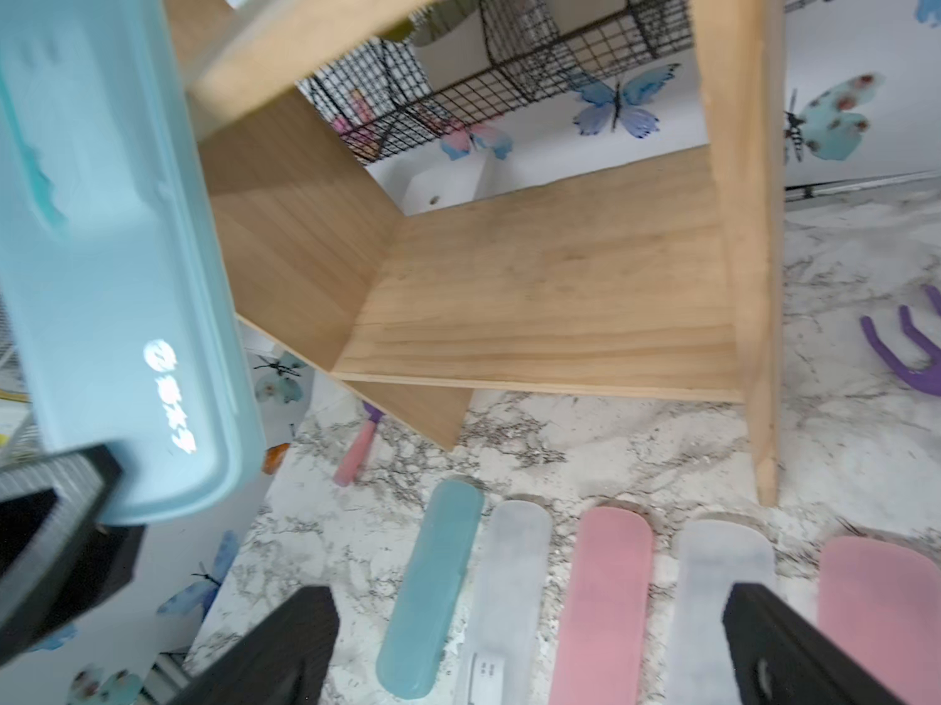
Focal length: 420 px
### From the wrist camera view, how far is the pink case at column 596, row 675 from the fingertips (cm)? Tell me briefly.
The pink case at column 596, row 675 lies roughly 35.8 cm from the fingertips.

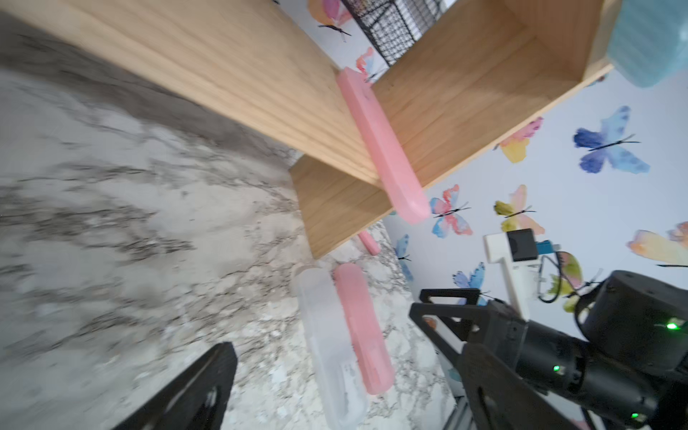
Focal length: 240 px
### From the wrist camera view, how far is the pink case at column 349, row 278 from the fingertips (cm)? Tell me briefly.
The pink case at column 349, row 278 lies roughly 39.7 cm from the fingertips.

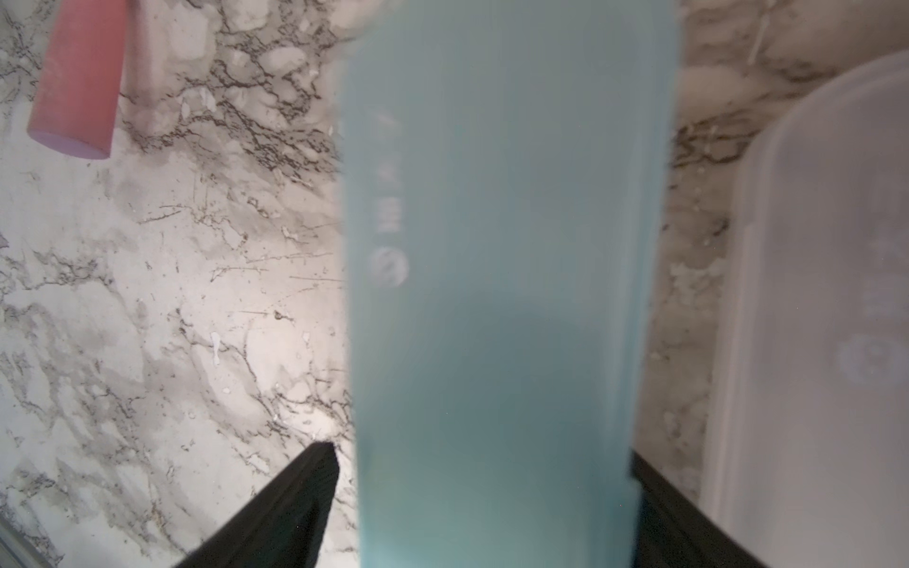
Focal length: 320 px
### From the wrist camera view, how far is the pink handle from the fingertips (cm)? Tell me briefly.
The pink handle lies roughly 24.2 cm from the fingertips.

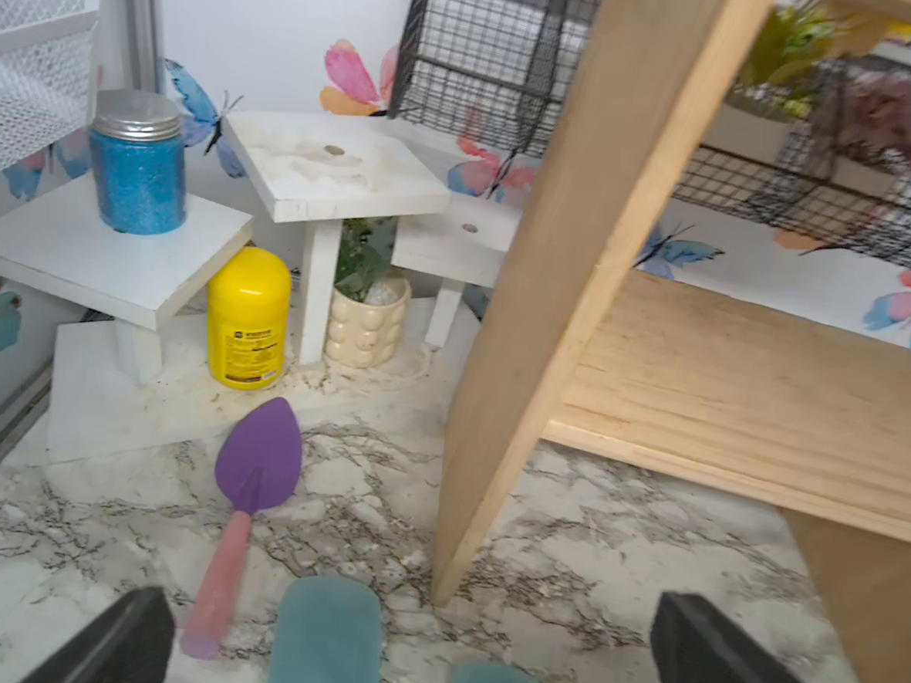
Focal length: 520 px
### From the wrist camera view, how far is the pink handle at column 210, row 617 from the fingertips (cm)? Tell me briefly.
The pink handle at column 210, row 617 lies roughly 31.1 cm from the fingertips.

